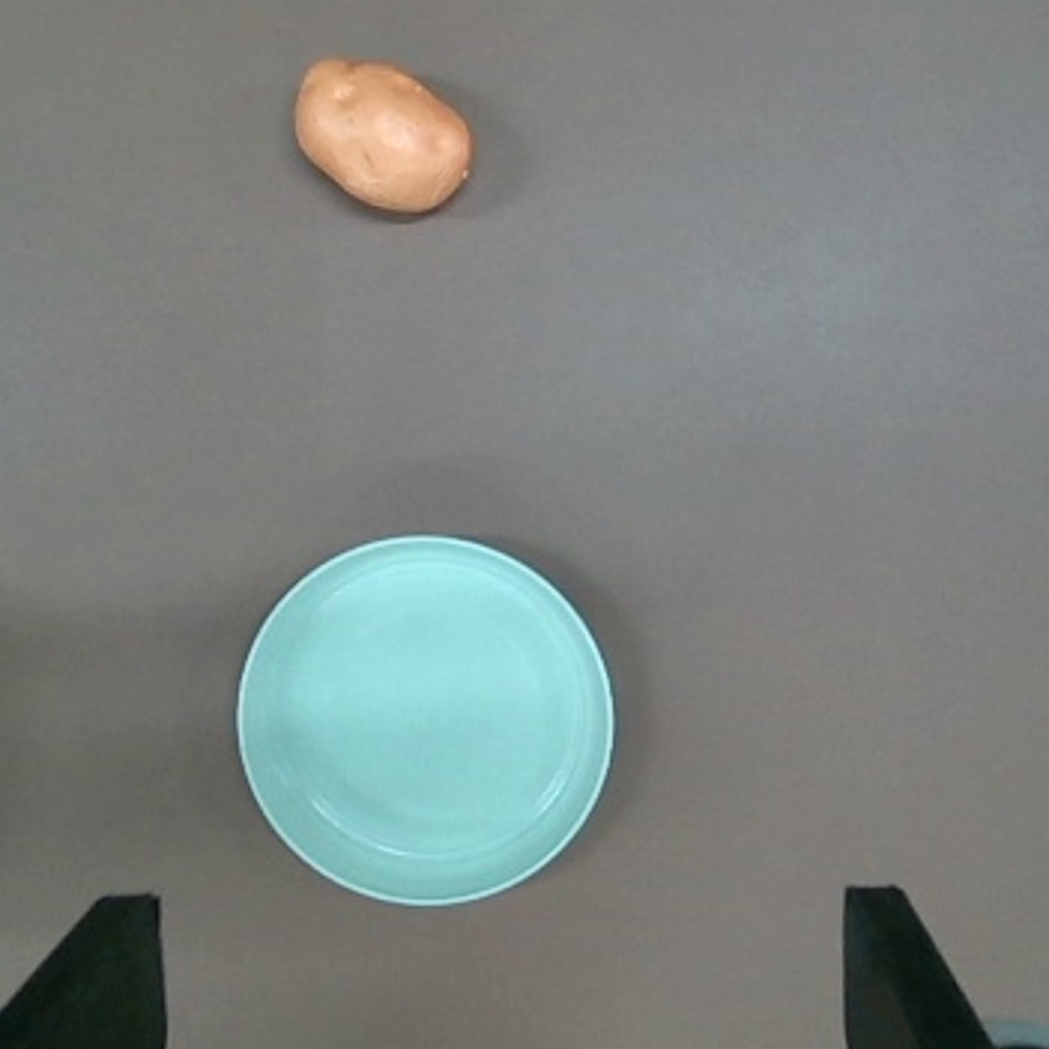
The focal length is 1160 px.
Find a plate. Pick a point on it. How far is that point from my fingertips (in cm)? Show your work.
Where the fingertips would meet: pixel (515, 878), depth ~ 15.5 cm
Plate: pixel (422, 718), depth ~ 62.6 cm
Ahead = object depth - fingertip depth = 62.6 - 15.5 = 47.1 cm
Right of the fingertips ~ -8.0 cm
Down from the fingertips ~ 7.5 cm
Total distance = sqrt(ahead**2 + right**2 + down**2) = sqrt(47.1**2 + (-8.0)**2 + 7.5**2) = 48.4 cm
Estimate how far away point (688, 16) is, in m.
0.61
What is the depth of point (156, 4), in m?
0.61
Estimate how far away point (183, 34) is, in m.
0.62
